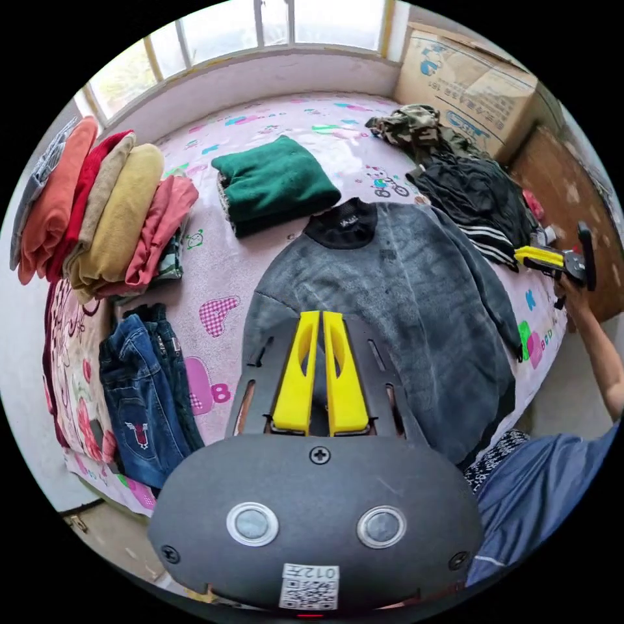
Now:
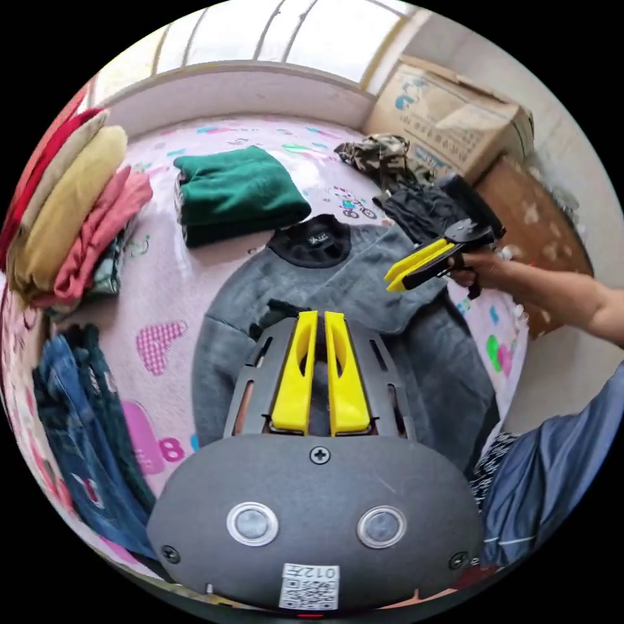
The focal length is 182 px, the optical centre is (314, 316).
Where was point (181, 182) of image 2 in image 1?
[223, 184]
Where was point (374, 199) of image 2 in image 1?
[407, 175]
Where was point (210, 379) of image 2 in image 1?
[257, 338]
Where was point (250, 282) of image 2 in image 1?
[290, 263]
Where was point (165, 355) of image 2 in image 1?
[223, 321]
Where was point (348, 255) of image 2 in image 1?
[374, 236]
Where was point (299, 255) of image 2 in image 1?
[332, 238]
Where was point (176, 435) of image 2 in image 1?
[226, 381]
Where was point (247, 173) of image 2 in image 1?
[279, 169]
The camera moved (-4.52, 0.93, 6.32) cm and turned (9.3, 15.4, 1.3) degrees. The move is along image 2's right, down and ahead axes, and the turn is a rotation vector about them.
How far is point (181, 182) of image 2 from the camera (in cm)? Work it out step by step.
Same point in image 1: (223, 184)
Lens distortion: too large to triangulate
Depth by eye ≈ 26.4 cm
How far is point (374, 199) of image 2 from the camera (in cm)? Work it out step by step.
Same point in image 1: (407, 175)
Lens distortion: too large to triangulate
Depth by eye ≈ 52.5 cm
